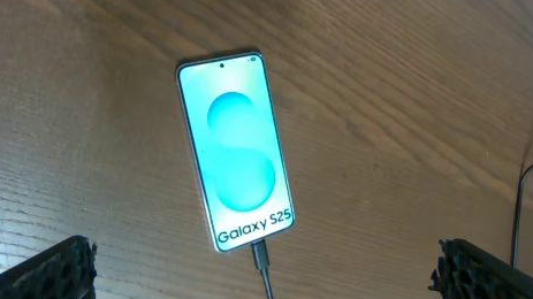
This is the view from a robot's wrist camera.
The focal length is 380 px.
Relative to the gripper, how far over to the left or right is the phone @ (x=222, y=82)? It comes to 31 mm left.
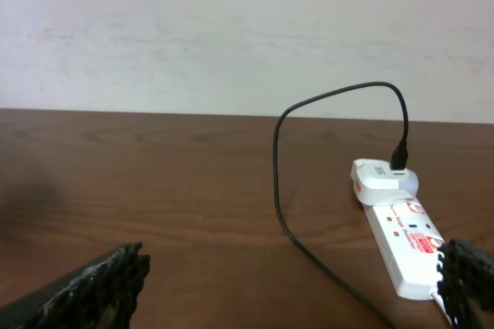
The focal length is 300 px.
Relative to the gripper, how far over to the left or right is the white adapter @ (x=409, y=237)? It comes to 121 mm right.
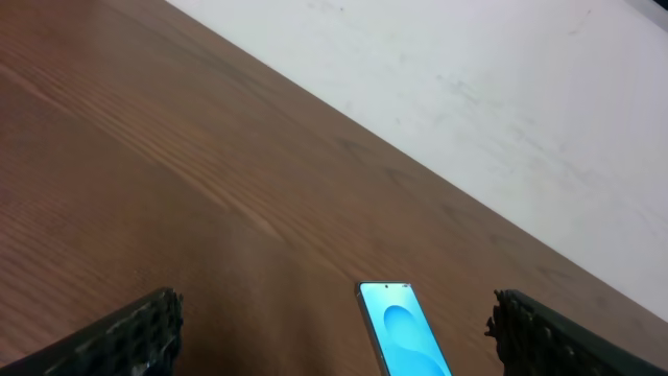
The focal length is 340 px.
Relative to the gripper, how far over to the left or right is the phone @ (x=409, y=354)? It comes to 63 mm right.
